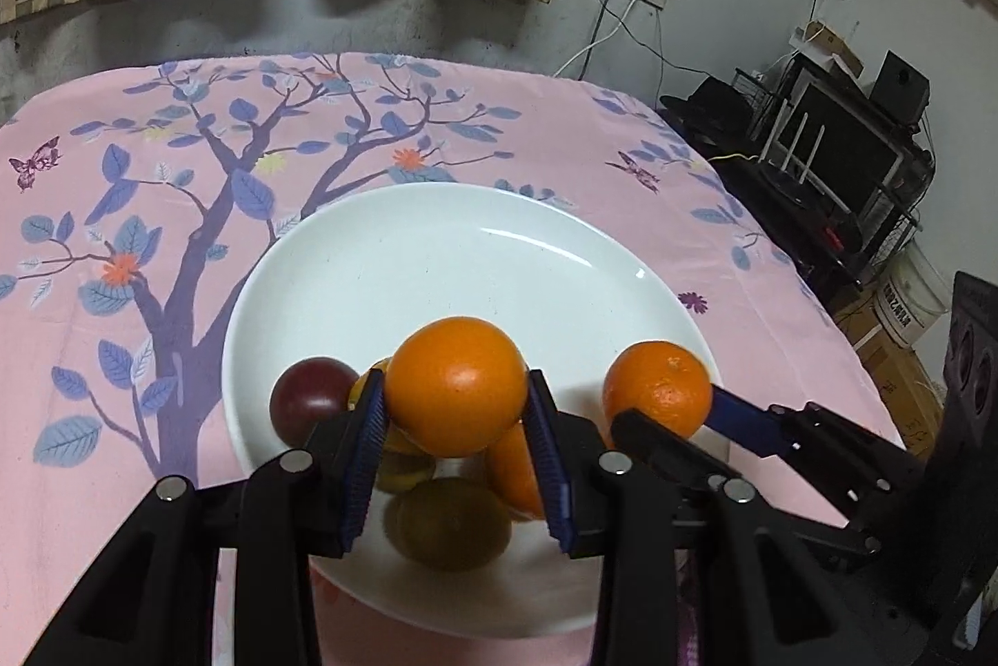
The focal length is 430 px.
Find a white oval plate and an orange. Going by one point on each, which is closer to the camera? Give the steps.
White oval plate: at (385, 261), depth ≈ 24.2 cm
Orange: at (454, 386), depth ≈ 9.9 cm
Compare the depths: 9.9 < 24.2
Closer to the camera: orange
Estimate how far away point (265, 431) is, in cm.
14.6
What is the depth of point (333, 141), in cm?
32.3
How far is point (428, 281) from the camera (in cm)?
24.4
